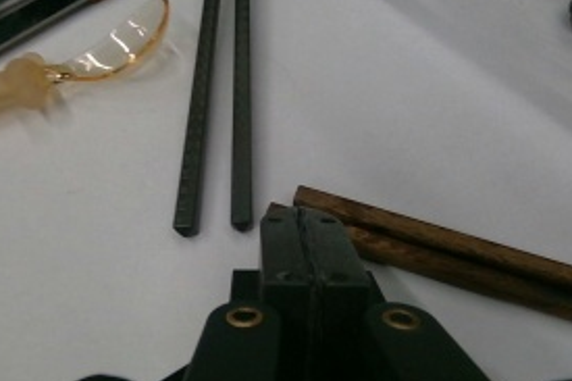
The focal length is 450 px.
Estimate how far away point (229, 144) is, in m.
0.140
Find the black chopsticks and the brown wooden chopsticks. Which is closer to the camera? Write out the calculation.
Black chopsticks: at (242, 96), depth ≈ 14.3 cm
Brown wooden chopsticks: at (516, 273), depth ≈ 10.9 cm
Depths: 10.9 < 14.3
Closer to the camera: brown wooden chopsticks
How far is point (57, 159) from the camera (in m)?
0.146
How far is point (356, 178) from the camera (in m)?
0.128
